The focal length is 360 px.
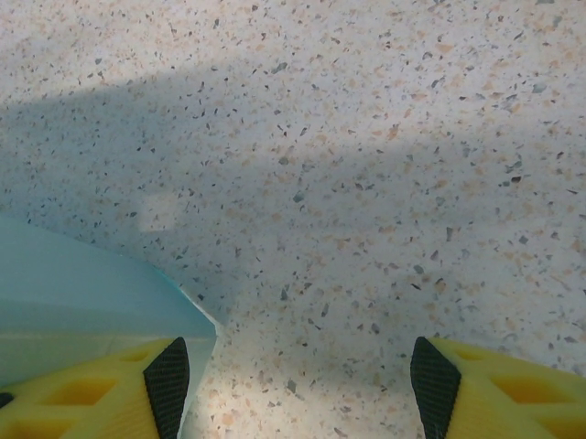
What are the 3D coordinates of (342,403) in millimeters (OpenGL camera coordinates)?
(16, -59, -117)

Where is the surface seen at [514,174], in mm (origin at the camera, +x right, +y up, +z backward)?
(73, 16, -118)

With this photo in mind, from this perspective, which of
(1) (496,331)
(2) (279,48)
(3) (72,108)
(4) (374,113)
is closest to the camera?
(1) (496,331)

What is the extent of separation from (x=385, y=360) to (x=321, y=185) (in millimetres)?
66

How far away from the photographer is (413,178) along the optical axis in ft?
0.417

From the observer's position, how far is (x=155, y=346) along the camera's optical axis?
84 mm

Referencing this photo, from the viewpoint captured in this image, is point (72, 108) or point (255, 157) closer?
point (255, 157)

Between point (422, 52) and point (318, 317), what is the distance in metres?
0.108

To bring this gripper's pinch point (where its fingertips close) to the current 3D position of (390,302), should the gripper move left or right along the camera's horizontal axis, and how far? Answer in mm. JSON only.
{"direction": "right", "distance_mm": 31}

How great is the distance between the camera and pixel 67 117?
19.0 centimetres

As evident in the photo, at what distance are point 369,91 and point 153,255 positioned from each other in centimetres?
11.2

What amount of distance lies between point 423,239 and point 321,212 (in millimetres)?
37

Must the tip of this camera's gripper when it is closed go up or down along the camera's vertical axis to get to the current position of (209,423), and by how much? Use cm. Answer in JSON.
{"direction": "down", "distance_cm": 3.8}

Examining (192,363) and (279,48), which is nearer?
(192,363)

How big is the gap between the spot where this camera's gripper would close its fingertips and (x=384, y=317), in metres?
0.039

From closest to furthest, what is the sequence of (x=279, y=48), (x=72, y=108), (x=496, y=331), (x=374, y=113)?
(x=496, y=331)
(x=374, y=113)
(x=279, y=48)
(x=72, y=108)

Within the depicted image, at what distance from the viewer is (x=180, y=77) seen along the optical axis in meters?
0.172

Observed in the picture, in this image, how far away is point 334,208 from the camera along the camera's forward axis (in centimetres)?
13.3

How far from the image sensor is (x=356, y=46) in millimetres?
147

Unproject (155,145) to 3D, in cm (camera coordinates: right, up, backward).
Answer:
(-6.5, 3.6, -16.7)

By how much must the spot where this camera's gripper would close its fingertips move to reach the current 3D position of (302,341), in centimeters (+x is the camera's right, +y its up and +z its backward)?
(0.2, -0.7, -3.3)

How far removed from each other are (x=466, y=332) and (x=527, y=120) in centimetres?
7.4

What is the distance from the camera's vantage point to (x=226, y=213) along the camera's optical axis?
0.147 metres

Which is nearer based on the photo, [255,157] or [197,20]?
[255,157]

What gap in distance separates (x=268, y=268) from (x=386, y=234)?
0.148ft

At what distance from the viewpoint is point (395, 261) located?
123 millimetres

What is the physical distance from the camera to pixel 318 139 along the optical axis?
142mm
